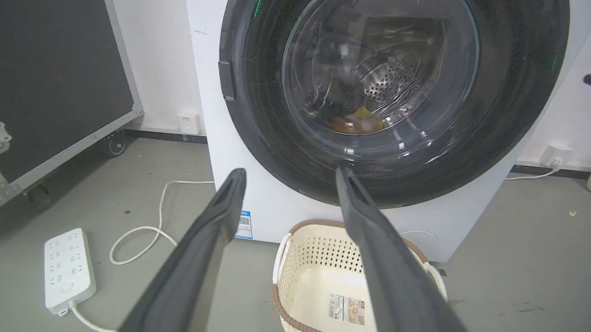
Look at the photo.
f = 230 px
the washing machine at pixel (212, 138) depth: 46.4 centimeters.
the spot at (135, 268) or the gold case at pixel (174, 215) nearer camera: Not in this picture.
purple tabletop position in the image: Not found.
